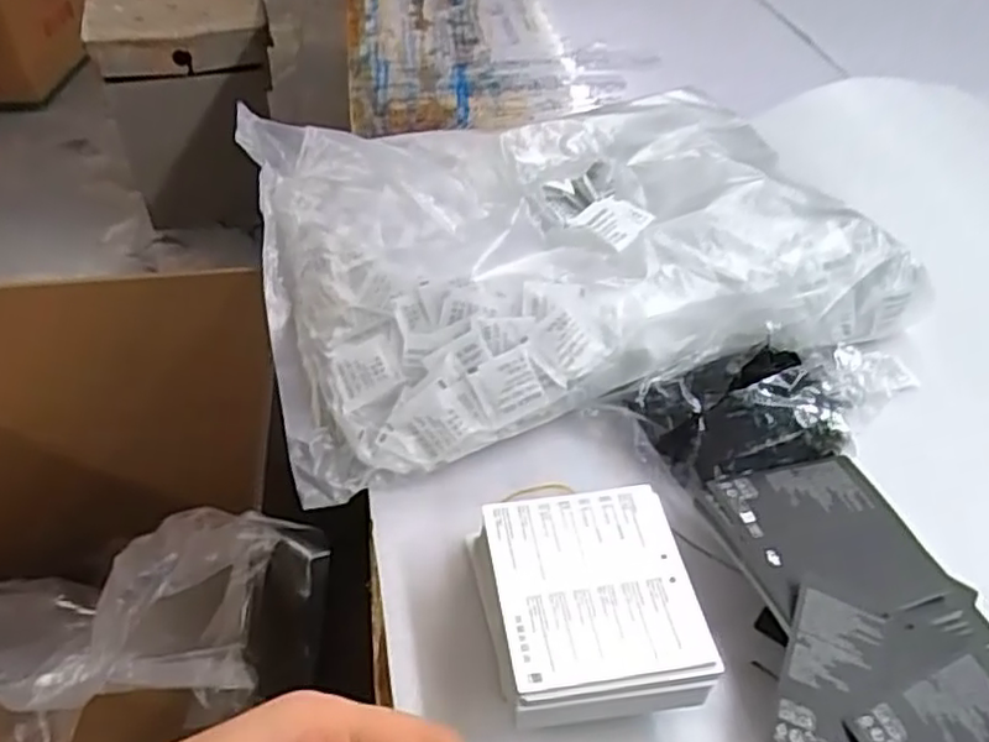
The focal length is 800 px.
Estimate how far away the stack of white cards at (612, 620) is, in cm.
40.2
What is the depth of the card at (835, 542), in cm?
43.6
